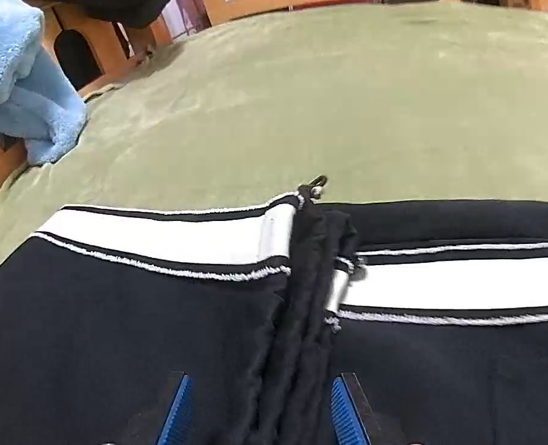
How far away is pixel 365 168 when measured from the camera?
0.318m

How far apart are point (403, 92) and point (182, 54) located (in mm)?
702

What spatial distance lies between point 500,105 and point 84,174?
1.811ft

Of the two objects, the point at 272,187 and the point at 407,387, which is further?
the point at 272,187

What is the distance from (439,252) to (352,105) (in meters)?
0.275

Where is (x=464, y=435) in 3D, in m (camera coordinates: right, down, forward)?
(0.085, 0.088, 0.126)

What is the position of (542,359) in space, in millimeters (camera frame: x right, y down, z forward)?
(135, 61, 140)

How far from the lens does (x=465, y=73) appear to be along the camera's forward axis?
1.494ft

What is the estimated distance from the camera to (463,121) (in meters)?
0.351

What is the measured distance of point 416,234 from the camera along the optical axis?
0.692ft

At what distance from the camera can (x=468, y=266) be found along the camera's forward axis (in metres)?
0.188

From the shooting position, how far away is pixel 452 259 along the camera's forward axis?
0.639 feet

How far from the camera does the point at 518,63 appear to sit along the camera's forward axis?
18.38 inches

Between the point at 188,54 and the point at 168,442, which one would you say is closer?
the point at 168,442

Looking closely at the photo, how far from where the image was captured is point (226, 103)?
53.0cm

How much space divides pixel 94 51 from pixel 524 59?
3.205ft

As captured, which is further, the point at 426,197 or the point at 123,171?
the point at 123,171

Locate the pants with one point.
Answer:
[132,333]
